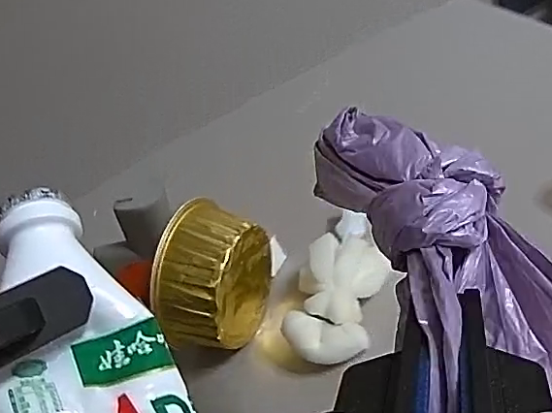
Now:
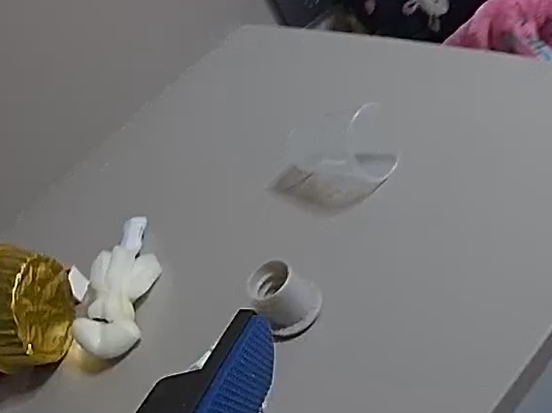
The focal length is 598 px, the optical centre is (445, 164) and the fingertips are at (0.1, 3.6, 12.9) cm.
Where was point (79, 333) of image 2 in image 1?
[292, 327]
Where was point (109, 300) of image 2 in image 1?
[337, 297]
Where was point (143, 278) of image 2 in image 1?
[374, 278]
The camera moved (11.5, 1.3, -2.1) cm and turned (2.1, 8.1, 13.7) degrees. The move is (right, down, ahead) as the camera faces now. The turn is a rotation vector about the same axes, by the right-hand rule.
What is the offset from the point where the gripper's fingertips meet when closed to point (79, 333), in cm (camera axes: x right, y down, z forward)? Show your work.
Match in image 1: (292, 327)
Lens distortion: too large to triangulate
Depth by eye ≈ 27.8 cm
Right of the camera ≈ -20.4 cm
Down from the camera ≈ 9.4 cm
From the fingertips = (right, down, depth) − fingertips = (-20.4, 9.4, 27.8) − (0.1, 3.6, 12.9) = (-20.5, 5.8, 14.9) cm
Would closing now pinch that exact spot? no
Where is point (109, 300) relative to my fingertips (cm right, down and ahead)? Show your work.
Match in image 1: (337, 297)
Lens distortion: too large to triangulate
Depth by eye ≈ 29.1 cm
Right of the camera ≈ -18.9 cm
Down from the camera ≈ 7.6 cm
From the fingertips = (right, down, depth) − fingertips = (-18.9, 7.6, 29.1) − (0.1, 3.6, 12.9) = (-19.0, 4.0, 16.2) cm
Would closing now pinch that exact spot? no
